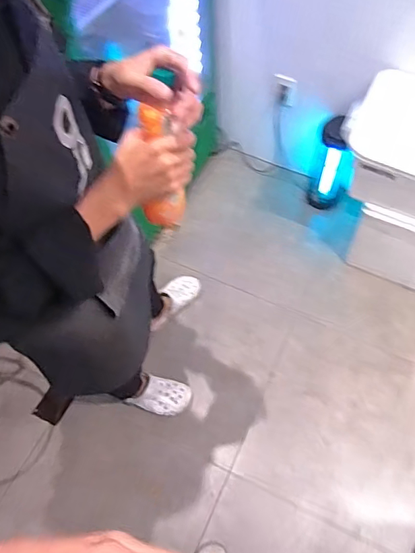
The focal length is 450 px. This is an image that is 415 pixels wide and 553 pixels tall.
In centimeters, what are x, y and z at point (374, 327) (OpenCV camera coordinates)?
(58.6, 17.3, 154.4)

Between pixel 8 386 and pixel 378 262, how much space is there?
129.3cm

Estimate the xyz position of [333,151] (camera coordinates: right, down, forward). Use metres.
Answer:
(0.480, -0.474, 1.644)

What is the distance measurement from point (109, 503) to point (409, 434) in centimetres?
92.1

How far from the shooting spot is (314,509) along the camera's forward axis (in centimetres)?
133.1

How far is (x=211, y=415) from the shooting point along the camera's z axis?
1.461m

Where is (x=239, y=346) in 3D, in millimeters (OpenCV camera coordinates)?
(122, 240, 1619)

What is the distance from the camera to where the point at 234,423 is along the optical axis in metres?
1.447

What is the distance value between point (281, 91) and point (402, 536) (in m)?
1.454

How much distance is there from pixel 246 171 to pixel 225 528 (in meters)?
1.271

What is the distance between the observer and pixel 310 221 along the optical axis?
1.776 m

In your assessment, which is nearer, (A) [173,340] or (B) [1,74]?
(B) [1,74]

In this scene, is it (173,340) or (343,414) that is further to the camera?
(173,340)

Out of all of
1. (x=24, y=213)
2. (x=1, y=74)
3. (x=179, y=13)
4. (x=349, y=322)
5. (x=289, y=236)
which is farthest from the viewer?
(x=289, y=236)

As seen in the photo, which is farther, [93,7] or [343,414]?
[343,414]

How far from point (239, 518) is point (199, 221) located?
1.028 m

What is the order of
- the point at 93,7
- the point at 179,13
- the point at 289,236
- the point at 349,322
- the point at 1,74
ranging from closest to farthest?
the point at 1,74, the point at 93,7, the point at 179,13, the point at 349,322, the point at 289,236

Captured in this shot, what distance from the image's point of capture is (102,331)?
31.30 inches

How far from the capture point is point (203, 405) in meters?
1.475

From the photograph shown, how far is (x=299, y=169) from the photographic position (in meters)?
1.690

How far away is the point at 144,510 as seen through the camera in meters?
1.387

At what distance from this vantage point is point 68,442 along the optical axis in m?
1.442

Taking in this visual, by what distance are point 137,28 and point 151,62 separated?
3.183 feet
